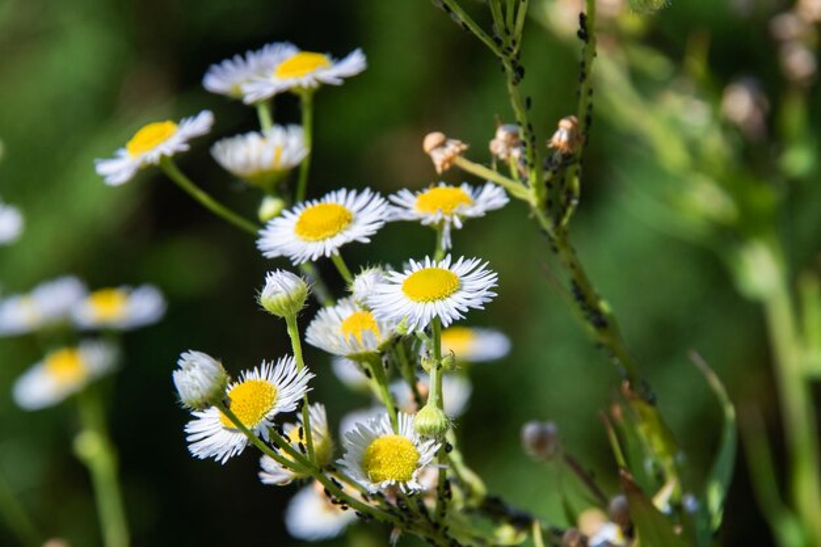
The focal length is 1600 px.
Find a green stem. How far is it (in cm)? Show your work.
Location: (304, 466)
Edges: (217, 407), (398, 525)
Apparent size = sqrt((398 - 217)^2 + (525 - 407)^2) = 216 px
True size: about 2.6 cm
Depth = focal length * true size / apparent size = 1600 * 2.6 / 216 = 19.3 cm
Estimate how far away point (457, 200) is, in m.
0.219
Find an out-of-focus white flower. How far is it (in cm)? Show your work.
Location: (303, 74)
Edges: (243, 89), (365, 59)
Apparent size = sqrt((365 - 243)^2 + (89 - 59)^2) = 126 px
True size: about 1.9 cm
Depth = focal length * true size / apparent size = 1600 * 1.9 / 126 = 24.1 cm
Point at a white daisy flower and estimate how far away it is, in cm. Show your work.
Location: (324, 226)
Edges: (259, 247), (387, 203)
Apparent size = sqrt((387 - 259)^2 + (247 - 203)^2) = 135 px
True size: about 1.9 cm
Depth = focal length * true size / apparent size = 1600 * 1.9 / 135 = 22.5 cm
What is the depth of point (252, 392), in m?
0.198
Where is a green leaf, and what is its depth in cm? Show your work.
Location: (724, 447)
Edges: (698, 354), (718, 527)
Apparent size = sqrt((718 - 698)^2 + (527 - 354)^2) = 174 px
True size: about 2.5 cm
Depth = focal length * true size / apparent size = 1600 * 2.5 / 174 = 23.0 cm
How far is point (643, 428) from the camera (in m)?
0.226
